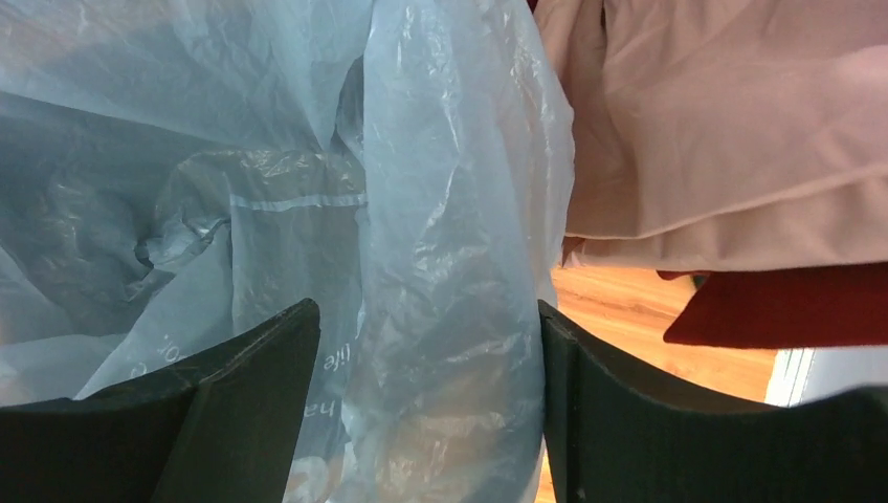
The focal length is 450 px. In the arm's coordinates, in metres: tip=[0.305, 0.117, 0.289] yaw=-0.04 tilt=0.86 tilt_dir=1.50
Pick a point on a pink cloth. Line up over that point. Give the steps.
Pink cloth: at (726, 91)
Where the gripper would land: (421, 308)
Error right in the picture ≈ 0.122 m
Error up in the picture ≈ 0.082 m
Picture right, in the arm's axes = (cos(yaw), sin(yaw)) = (cos(-0.04), sin(-0.04)) = (0.999, -0.040)
Picture up, in the arm's axes = (-sin(yaw), cos(yaw)) = (0.040, 0.999)
Move = error right * picture right + error up * picture up = 0.122 * (0.999, -0.040) + 0.082 * (0.040, 0.999) = (0.125, 0.077) m
Target = tip + move = (0.305, 0.117) + (0.125, 0.077) = (0.430, 0.194) m
Distance to move = sqrt(0.125^2 + 0.077^2) = 0.147 m
Already lined up (within 0.02 m)? 0.147 >= 0.02, so no
